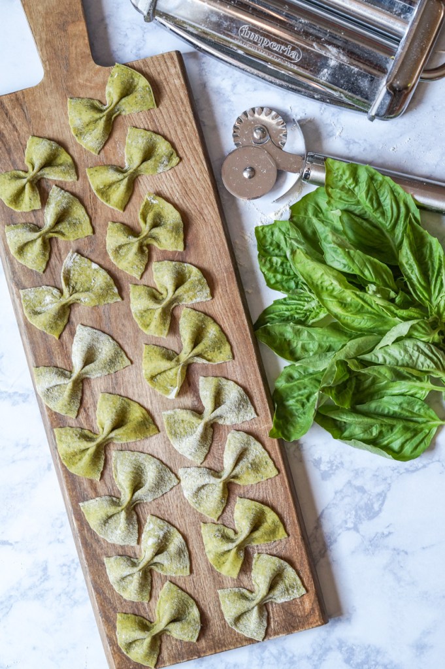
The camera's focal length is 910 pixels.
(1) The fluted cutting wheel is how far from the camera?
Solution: 60.7 cm.
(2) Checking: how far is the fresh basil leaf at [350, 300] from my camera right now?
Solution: 56.5 cm.
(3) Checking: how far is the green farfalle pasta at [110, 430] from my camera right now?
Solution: 60.0 cm.
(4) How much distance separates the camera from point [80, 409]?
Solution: 60.7 cm.
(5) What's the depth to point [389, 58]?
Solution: 59.1 cm.
